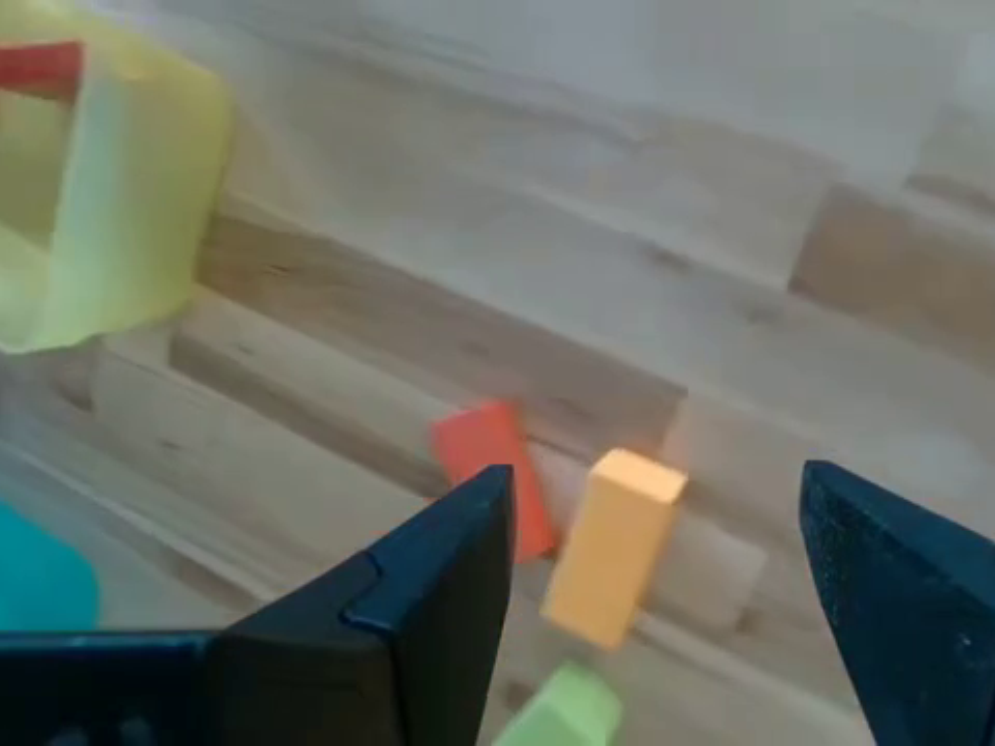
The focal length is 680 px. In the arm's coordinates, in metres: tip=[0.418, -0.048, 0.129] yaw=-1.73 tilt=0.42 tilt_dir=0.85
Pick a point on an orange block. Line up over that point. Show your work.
Orange block: pixel (614, 543)
Going straight down, the gripper lands at: (767, 376)
Offset right in the picture: about -0.045 m
Offset up in the picture: about -0.055 m
Picture right, in the arm's axes = (cos(yaw), sin(yaw)) = (cos(-1.73), sin(-1.73)) = (-0.159, -0.987)
Picture up, in the arm's axes = (-sin(yaw), cos(yaw)) = (0.987, -0.159)
Move = offset right * picture right + offset up * picture up = -0.045 * (-0.159, -0.987) + (-0.055) * (0.987, -0.159) = (-0.047, 0.053) m
Target = tip + move = (0.418, -0.048) + (-0.047, 0.053) = (0.371, 0.005) m
Distance to move = sqrt((-0.047)^2 + 0.053^2) = 0.071 m
Lined up to begin with (within 0.02 m)? 0.071 >= 0.02, so no
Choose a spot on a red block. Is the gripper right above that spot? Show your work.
Red block: pixel (479, 436)
Going straight down, the gripper lands at: (767, 376)
Offset right in the picture: about -0.102 m
Offset up in the picture: about -0.026 m
Picture right, in the arm's axes = (cos(yaw), sin(yaw)) = (cos(-1.73), sin(-1.73)) = (-0.159, -0.987)
Picture up, in the arm's axes = (-sin(yaw), cos(yaw)) = (0.987, -0.159)
Move = offset right * picture right + offset up * picture up = -0.102 * (-0.159, -0.987) + (-0.026) * (0.987, -0.159) = (-0.009, 0.105) m
Target = tip + move = (0.418, -0.048) + (-0.009, 0.105) = (0.409, 0.057) m
Distance to move = sqrt((-0.009)^2 + 0.105^2) = 0.105 m
Lined up (within 0.02 m)? 0.105 >= 0.02, so no
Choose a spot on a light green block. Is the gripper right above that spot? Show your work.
Light green block: pixel (556, 711)
Going straight down, the gripper lands at: (767, 376)
Offset right in the picture: about -0.067 m
Offset up in the picture: about -0.123 m
Picture right, in the arm's axes = (cos(yaw), sin(yaw)) = (cos(-1.73), sin(-1.73)) = (-0.159, -0.987)
Picture up, in the arm's axes = (-sin(yaw), cos(yaw)) = (0.987, -0.159)
Move = offset right * picture right + offset up * picture up = -0.067 * (-0.159, -0.987) + (-0.123) * (0.987, -0.159) = (-0.111, 0.086) m
Target = tip + move = (0.418, -0.048) + (-0.111, 0.086) = (0.307, 0.038) m
Distance to move = sqrt((-0.111)^2 + 0.086^2) = 0.140 m
Lined up (within 0.02 m)? 0.140 >= 0.02, so no
